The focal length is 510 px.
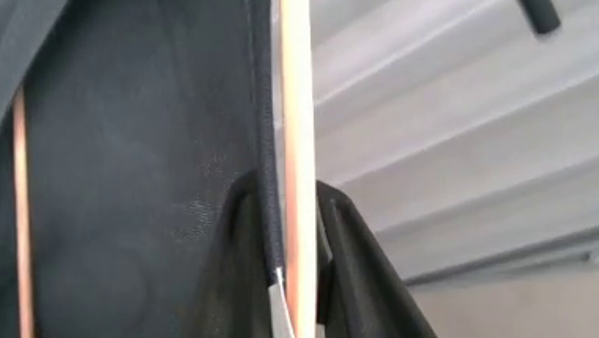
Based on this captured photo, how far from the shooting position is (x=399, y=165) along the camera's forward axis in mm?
1265

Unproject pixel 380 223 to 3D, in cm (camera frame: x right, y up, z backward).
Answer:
(21.6, -14.8, -139.5)

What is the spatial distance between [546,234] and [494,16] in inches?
23.72

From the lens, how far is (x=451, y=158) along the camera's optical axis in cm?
123.0

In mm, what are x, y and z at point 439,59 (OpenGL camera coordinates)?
(277, 219, -1075)

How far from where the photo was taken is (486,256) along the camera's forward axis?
1.378 metres

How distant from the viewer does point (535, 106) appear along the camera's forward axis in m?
1.108

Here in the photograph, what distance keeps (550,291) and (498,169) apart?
29.0 cm

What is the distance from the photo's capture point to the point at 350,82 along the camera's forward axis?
1150 millimetres

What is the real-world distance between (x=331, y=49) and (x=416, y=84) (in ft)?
0.638

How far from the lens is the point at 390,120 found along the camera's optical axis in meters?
1.191

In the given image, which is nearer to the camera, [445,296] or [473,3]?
[473,3]

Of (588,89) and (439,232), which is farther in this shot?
(439,232)

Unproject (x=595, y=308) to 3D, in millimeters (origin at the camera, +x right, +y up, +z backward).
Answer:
(583, -278, -1044)

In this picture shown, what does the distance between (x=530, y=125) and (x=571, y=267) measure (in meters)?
0.336

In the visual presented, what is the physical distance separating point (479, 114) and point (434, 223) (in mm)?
346

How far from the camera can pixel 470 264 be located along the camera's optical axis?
1402 mm

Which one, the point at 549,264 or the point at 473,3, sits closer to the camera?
the point at 473,3

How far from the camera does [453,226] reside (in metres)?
1.366

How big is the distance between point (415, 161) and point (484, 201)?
20.5 centimetres

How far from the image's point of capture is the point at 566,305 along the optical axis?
108.3 cm
